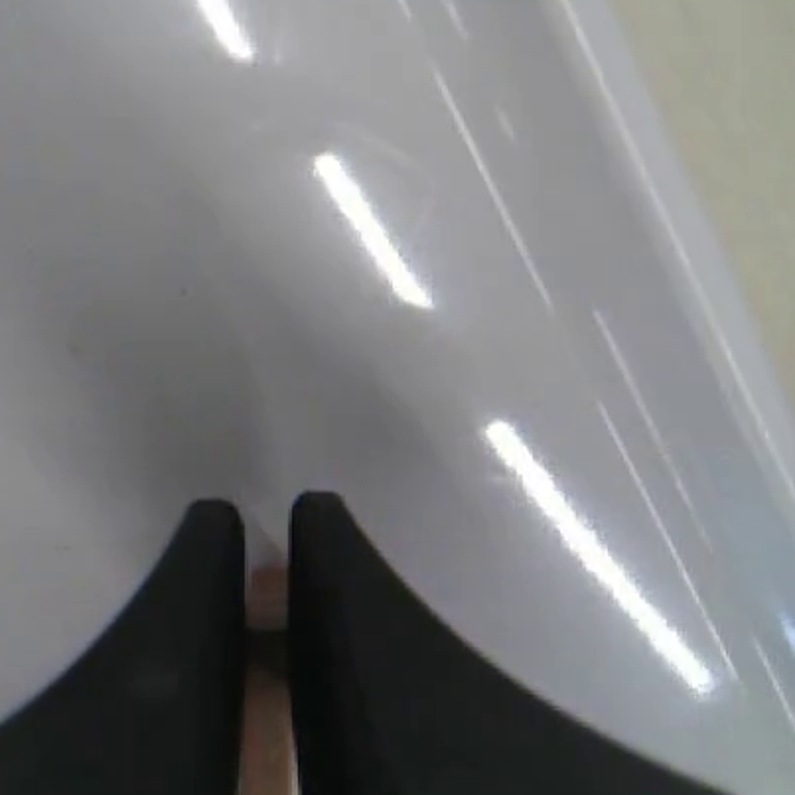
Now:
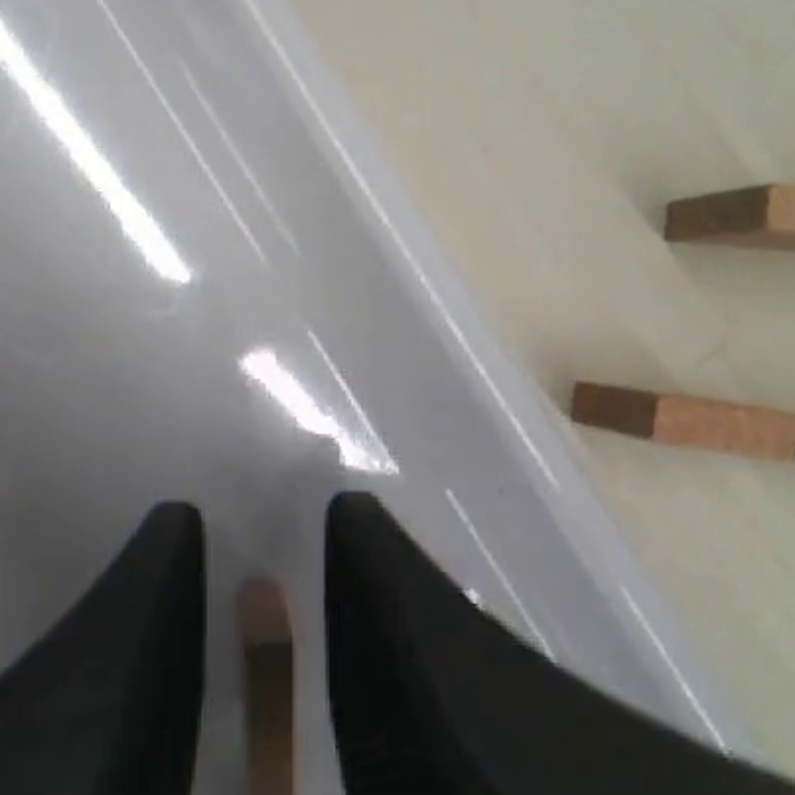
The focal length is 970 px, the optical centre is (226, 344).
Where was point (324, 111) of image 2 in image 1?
[692, 291]
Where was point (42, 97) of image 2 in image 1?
[403, 265]
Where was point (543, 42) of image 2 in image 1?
out of view
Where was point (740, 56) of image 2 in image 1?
out of view
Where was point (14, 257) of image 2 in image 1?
[360, 417]
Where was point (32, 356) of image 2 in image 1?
[368, 508]
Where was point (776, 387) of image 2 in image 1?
out of view
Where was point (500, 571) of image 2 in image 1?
[793, 728]
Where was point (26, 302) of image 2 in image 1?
[367, 460]
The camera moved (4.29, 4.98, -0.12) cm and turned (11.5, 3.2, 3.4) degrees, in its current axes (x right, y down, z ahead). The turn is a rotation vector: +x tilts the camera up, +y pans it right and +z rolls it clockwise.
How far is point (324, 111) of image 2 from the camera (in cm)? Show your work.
Same point in image 1: (692, 291)
Lens distortion: small
Without the rotation = (692, 291) rotated by (-11.5, -3.2, -3.4) degrees = (631, 460)
Disparity in y = 460 - 111 = 349 px
Pixels from centre = 460 - 344 = 116 px
Depth = (focal length * move down - pixels from centre * move ahead) / disparity = (970 * 4.98 - 116 * (-0.12)) / 349 = (4830.6 - (-13.92)) / 349 = 4844.52 / 349 = 13.9 cm
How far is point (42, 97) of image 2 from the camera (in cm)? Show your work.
Same point in image 1: (403, 265)
Lens distortion: small
Without the rotation = (403, 265) rotated by (-11.5, -3.2, -3.4) degrees = (349, 451)
Disparity in y = 451 - 97 = 354 px
Pixels from centre = 451 - 344 = 107 px
Depth = (focal length * move down - pixels from centre * move ahead) / disparity = (970 * 4.98 - 107 * (-0.12)) / 354 = (4830.6 - (-12.84)) / 354 = 4843.44 / 354 = 13.7 cm
